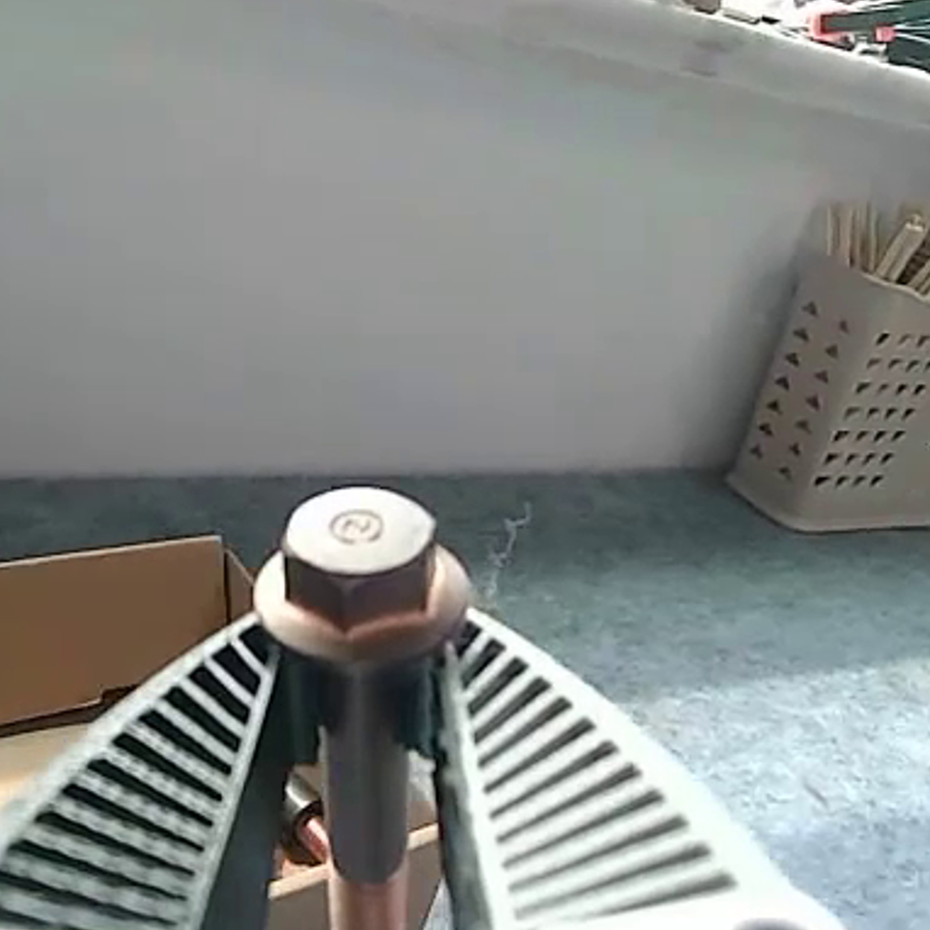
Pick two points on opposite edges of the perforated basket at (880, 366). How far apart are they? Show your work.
Actual size ≈ 15.0 cm
Opposite edges: (834, 527), (918, 296)
Size in pixels = √((918 − 834)² + (527 − 296)²) = 246 px
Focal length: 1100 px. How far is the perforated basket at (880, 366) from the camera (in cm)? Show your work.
Distance = focal length × actual size ÷ size in pixels = 1100 × 15.0 ÷ 246 = 67.1 cm
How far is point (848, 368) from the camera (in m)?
0.638
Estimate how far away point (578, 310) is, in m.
0.610
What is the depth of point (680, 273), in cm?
63.0
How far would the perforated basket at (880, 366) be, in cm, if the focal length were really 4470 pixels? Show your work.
Distance = focal length × actual size ÷ size in pixels = 4470 × 15.0 ÷ 246 = 272.6 cm
